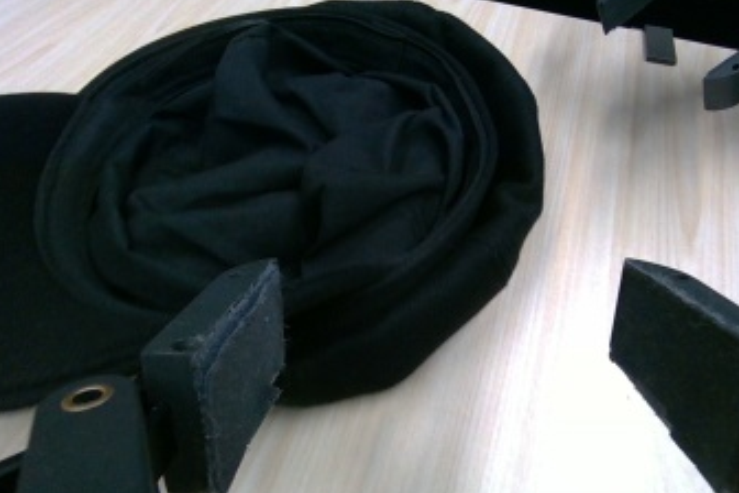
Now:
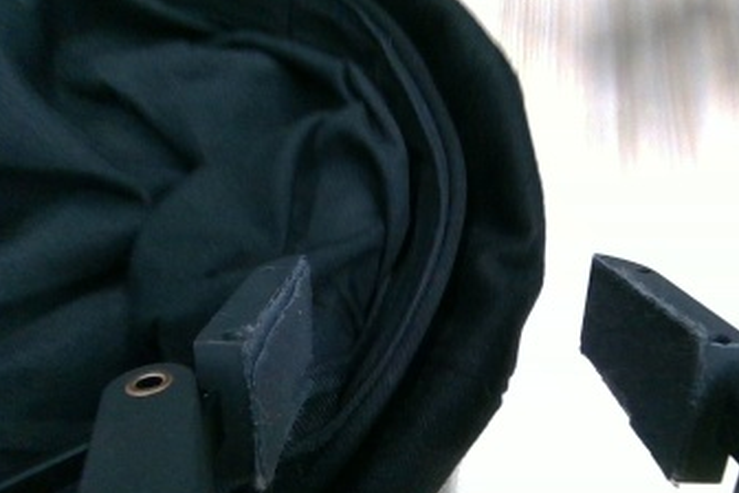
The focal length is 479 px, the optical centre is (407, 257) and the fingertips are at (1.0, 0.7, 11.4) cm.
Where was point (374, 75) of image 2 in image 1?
[448, 94]
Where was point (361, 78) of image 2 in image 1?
[440, 93]
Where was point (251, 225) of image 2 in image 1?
[368, 164]
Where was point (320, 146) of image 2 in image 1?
[412, 128]
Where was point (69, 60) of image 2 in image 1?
[271, 80]
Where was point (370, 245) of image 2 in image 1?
[435, 183]
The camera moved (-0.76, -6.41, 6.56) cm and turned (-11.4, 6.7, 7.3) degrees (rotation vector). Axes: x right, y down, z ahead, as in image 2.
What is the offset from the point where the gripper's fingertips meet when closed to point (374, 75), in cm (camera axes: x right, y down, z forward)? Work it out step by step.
In image 1: (448, 94)
Lens distortion: small
Corrected for the turn = (448, 94) rotated by (11.4, -6.7, -7.3) degrees = (364, -22)
Parallax in y = -22 − 75 = -97 px
Pixels from centre = -22 − 257 = -279 px
Depth = (focal length × move down − pixels from centre × move ahead) ÷ parallax = (479 × (-6.41) − (-279) × 6.56) ÷ (-97) = (-3070.39 − (-1830.24)) ÷ (-97) = -1240.15 ÷ (-97) = 12.8 cm
Right of the camera = (x − centre x) × depth ÷ focal length = (374 − 407) × 12.8 ÷ 479 = -0.9 cm
Down from the camera = (y − centre y) × depth ÷ focal length = (75 − 257) × 12.8 ÷ 479 = -4.9 cm
Offset = (right, down, depth) − fingertips = (-0.9, -4.9, 12.8) − (1.0, 0.7, 11.4) = (-1.9, -5.6, 1.4) cm
Is that point where the fingertips would close? no
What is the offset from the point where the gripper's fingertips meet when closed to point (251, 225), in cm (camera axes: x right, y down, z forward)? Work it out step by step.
In image 1: (368, 164)
Lens distortion: small
Corrected for the turn = (368, 164) rotated by (11.4, -6.7, -7.3) degrees = (288, 67)
Parallax in y = 67 − 225 = -158 px
Pixels from centre = 67 − 257 = -190 px
Depth = (focal length × move down − pixels from centre × move ahead) ÷ parallax = (479 × (-6.41) − (-190) × 6.56) ÷ (-158) = (-3070.39 − (-1246.4)) ÷ (-158) = -1823.99 ÷ (-158) = 11.5 cm
Right of the camera = (x − centre x) × depth ÷ focal length = (251 − 407) × 11.5 ÷ 479 = -3.7 cm
Down from the camera = (y − centre y) × depth ÷ focal length = (225 − 257) × 11.5 ÷ 479 = -0.8 cm
Offset = (right, down, depth) − fingertips = (-3.7, -0.8, 11.5) − (1.0, 0.7, 11.4) = (-4.7, -1.5, 0.1) cm
Is that point where the fingertips would close? maybe
